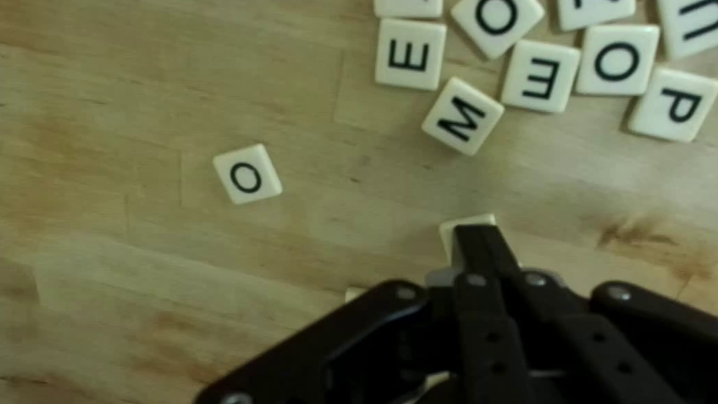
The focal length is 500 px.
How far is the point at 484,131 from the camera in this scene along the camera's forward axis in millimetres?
152

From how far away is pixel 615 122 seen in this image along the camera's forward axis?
148mm

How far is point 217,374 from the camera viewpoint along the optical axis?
23.1cm

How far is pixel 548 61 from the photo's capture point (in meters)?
0.140

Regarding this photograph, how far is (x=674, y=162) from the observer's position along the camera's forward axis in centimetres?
15.1

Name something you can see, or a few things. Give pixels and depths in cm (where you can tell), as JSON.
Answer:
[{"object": "tile", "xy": [449, 228]}, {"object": "tiles", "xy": [408, 54], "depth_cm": 14.6}]

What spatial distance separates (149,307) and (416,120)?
5.55 inches

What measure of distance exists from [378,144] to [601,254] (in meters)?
0.085

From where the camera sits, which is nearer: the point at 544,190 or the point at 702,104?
the point at 702,104

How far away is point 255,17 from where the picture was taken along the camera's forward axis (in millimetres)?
153

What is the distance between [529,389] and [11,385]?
0.278 meters

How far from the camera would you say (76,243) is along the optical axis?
208 mm

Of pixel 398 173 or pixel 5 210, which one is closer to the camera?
pixel 398 173

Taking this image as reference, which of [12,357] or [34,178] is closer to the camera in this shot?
[34,178]

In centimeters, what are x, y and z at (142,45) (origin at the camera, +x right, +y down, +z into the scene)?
(-6.8, -4.9, 16.3)

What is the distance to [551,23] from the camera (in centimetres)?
13.8

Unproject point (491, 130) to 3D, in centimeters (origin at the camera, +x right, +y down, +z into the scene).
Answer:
(4.0, -2.2, 15.2)

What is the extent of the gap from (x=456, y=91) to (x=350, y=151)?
40 mm
